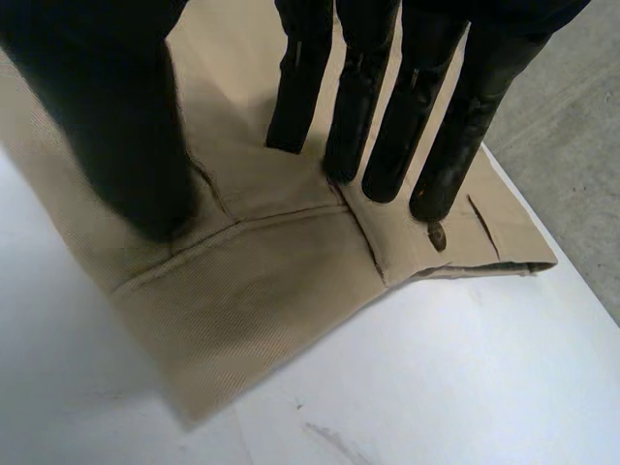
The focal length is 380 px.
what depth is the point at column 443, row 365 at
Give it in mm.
Roughly 188 mm

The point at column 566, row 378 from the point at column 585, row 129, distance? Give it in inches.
Roughly 14.8 in

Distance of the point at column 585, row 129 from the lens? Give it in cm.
Roughly 49.8 cm

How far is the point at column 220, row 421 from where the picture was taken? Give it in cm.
Roughly 10.9 cm

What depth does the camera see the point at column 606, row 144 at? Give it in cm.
Roughly 48.3 cm

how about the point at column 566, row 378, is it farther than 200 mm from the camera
Yes

